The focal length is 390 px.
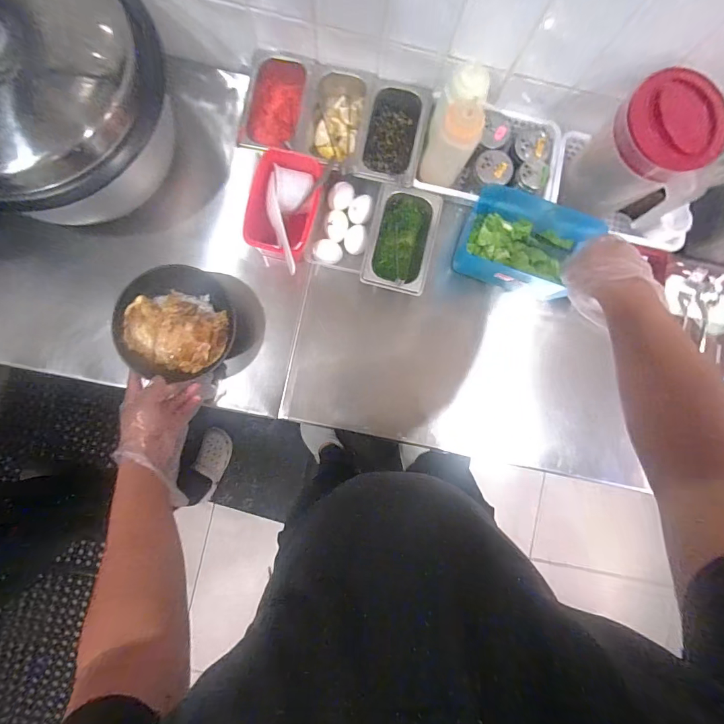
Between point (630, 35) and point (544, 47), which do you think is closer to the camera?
point (630, 35)

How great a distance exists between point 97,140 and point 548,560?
1.807 metres

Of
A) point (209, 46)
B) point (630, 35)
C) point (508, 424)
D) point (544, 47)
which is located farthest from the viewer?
point (508, 424)

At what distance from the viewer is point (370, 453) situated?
1.371 meters

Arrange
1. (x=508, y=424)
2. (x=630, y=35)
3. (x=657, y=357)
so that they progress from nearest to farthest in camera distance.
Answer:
(x=657, y=357) < (x=630, y=35) < (x=508, y=424)

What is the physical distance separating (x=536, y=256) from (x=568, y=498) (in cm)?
116.6

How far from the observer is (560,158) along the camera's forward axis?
668 mm

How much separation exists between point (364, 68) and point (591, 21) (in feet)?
1.081

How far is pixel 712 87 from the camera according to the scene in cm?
49.7

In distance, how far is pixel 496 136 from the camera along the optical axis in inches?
25.51

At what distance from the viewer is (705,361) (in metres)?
0.368

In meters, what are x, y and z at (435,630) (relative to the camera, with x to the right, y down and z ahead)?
(0.084, 0.307, 0.443)

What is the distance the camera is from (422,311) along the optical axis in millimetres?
774

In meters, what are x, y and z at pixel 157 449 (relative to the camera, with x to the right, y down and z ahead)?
(-0.287, 0.123, 0.541)

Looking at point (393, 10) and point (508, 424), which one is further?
point (508, 424)

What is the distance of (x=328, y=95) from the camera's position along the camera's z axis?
2.368 feet

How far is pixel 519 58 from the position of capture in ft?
1.880

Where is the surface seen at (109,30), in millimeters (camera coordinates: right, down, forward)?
(-357, -468, 546)

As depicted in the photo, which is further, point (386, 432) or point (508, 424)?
point (508, 424)

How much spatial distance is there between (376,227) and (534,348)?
1187mm

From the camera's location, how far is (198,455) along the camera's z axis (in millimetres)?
1376

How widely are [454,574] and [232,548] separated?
123.1cm

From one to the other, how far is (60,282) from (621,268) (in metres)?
0.890
